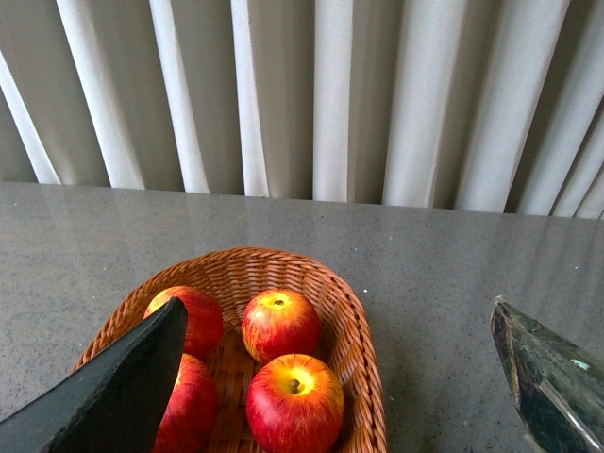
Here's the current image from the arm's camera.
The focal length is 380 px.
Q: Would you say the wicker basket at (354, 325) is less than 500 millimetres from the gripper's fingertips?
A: yes
